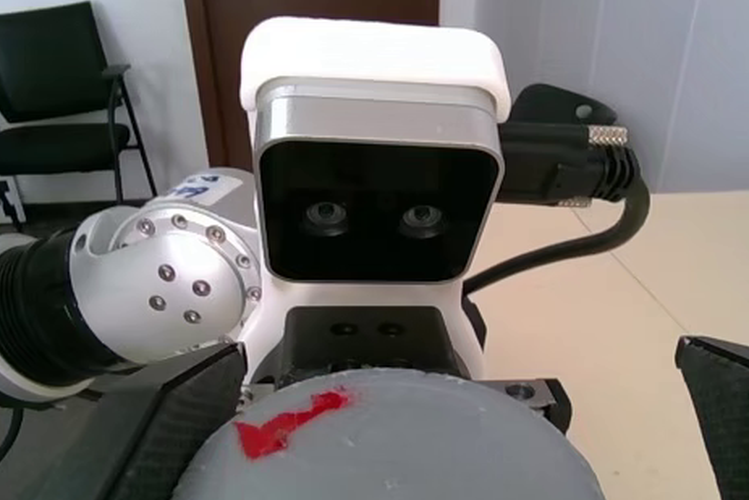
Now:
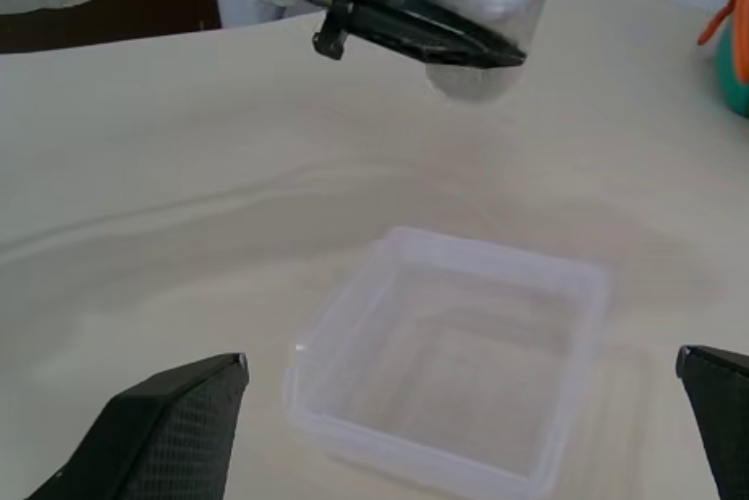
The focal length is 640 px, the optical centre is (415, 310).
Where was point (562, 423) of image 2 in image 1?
out of view
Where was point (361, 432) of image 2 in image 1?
out of view
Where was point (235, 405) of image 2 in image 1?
on the gripper
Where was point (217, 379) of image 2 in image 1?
on the gripper
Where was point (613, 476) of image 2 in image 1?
out of view
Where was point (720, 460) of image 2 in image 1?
on the gripper
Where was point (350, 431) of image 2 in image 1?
out of view
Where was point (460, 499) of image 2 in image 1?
out of view
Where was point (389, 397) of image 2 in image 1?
out of view
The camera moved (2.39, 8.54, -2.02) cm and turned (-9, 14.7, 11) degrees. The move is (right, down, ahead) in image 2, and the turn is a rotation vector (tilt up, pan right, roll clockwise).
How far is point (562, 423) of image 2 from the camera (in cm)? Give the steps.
In image 1: out of view, so can't triangulate
Depth by eye ≈ 26.2 cm
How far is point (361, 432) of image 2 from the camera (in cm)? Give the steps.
In image 1: out of view, so can't triangulate
Depth by eye ≈ 24.3 cm
